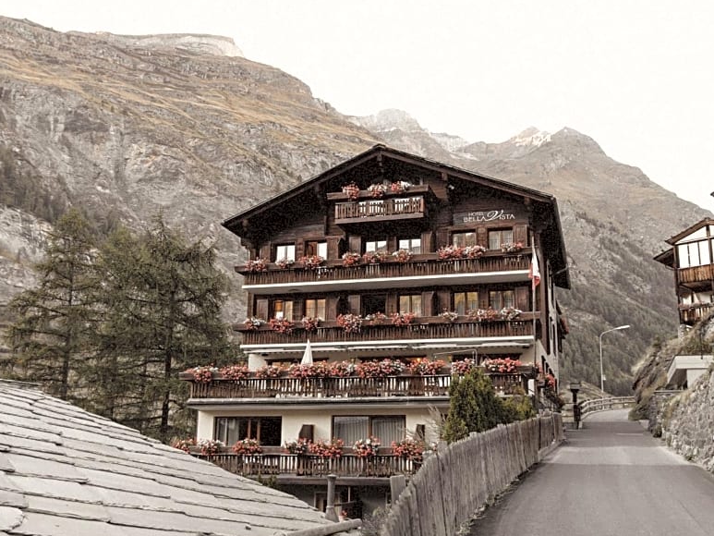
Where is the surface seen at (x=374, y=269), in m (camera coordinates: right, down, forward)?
(0.81, 0.06, 34.37)

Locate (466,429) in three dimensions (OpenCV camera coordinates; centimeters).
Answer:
(293, 430, 1975)

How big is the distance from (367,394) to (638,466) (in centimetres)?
1031

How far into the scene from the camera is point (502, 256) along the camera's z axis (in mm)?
32602

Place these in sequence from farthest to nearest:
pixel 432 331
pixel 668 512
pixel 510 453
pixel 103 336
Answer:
pixel 103 336, pixel 432 331, pixel 510 453, pixel 668 512

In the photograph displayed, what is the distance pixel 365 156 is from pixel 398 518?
97.4 ft

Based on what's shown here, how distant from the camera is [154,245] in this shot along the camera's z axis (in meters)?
41.5

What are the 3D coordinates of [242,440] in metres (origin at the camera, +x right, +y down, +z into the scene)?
(-4.51, 6.79, 29.28)

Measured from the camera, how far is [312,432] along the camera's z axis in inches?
1150

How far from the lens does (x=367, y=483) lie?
86.8 feet

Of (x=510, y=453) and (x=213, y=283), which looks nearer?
(x=510, y=453)

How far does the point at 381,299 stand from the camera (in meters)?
35.6

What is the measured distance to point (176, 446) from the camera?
28.9 m

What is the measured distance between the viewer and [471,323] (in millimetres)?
32013

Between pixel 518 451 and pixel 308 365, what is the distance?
34.8ft

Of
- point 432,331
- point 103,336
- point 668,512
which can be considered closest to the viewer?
point 668,512

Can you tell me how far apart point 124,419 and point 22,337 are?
6.73m

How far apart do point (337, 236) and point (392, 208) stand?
3463 mm

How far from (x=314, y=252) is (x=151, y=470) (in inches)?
1194

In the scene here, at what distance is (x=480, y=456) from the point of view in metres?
16.3

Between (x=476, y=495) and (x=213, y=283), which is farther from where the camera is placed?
(x=213, y=283)

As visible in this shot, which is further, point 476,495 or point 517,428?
point 517,428

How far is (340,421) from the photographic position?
29.4m
